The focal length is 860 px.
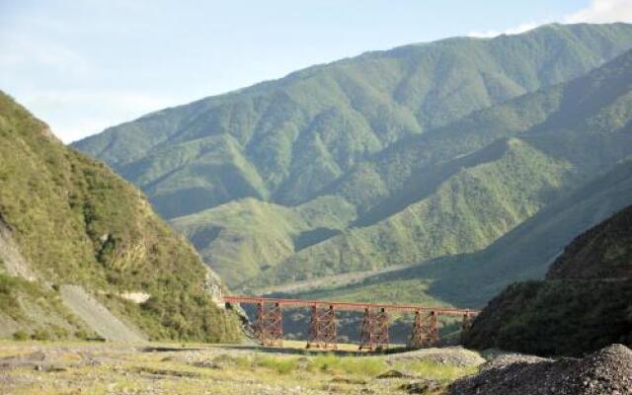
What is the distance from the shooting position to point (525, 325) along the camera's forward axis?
199 ft

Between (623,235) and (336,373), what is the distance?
38.1 metres

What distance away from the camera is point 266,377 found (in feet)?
145

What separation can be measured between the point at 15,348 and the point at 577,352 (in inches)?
1392

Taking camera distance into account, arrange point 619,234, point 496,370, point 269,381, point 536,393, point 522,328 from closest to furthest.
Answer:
point 536,393
point 496,370
point 269,381
point 522,328
point 619,234

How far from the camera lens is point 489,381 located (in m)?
33.3

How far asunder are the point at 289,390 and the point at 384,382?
7080mm

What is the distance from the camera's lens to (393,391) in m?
38.7

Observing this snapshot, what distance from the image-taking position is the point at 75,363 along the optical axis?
144ft

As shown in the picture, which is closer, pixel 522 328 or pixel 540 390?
pixel 540 390

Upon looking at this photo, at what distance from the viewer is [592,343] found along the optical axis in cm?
5353

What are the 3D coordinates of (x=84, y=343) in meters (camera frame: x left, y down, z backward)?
(18.08, 11.37, -67.38)

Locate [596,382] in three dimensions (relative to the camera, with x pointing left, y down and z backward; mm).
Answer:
(-8881, 5853, -27281)

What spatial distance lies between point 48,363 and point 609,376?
1083 inches

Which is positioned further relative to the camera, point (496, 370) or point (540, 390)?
point (496, 370)

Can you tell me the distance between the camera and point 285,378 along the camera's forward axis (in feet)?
145

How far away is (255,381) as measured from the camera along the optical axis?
41.4 meters

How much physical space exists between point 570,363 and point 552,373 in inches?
27.3

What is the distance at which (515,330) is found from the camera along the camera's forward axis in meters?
61.1

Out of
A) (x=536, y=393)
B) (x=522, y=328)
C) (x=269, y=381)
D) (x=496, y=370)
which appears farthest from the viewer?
(x=522, y=328)

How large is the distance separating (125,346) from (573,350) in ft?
107

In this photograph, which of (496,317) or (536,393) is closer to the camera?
(536,393)

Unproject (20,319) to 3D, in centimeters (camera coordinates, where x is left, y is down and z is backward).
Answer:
(2463, 1016, -7188)
